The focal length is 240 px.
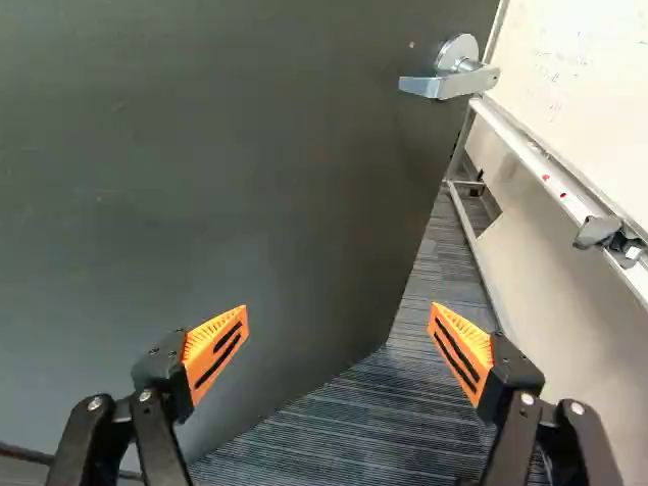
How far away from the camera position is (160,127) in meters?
0.259

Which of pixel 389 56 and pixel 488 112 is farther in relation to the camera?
pixel 488 112

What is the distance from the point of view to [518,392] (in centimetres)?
9.8

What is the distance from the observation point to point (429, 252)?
4.855 feet

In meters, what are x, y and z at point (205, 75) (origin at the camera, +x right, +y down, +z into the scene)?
(-0.117, -0.167, 0.252)

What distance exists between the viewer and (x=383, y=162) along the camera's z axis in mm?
435

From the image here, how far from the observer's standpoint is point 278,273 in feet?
1.536

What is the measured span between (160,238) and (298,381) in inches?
27.72

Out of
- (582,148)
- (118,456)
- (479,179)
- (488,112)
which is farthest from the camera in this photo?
(479,179)

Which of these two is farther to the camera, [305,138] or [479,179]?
[479,179]

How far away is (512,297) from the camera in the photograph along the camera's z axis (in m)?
1.078

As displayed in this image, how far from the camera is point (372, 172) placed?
17.17 inches

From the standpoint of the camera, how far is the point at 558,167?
792 mm

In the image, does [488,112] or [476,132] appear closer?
[488,112]

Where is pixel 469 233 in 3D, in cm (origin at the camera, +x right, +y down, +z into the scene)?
(88.7, -5.9, 144.9)

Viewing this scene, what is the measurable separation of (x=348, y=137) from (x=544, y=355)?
3.575 ft

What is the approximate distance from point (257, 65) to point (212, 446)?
1.058 m

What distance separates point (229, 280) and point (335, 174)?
253 mm

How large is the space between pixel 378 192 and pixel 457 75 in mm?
209

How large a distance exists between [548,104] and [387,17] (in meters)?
0.976

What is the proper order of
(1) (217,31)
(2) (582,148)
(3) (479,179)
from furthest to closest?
(3) (479,179), (2) (582,148), (1) (217,31)

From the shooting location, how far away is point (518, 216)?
118.3 centimetres

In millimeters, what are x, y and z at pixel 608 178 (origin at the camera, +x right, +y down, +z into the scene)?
(756, -173, 608)
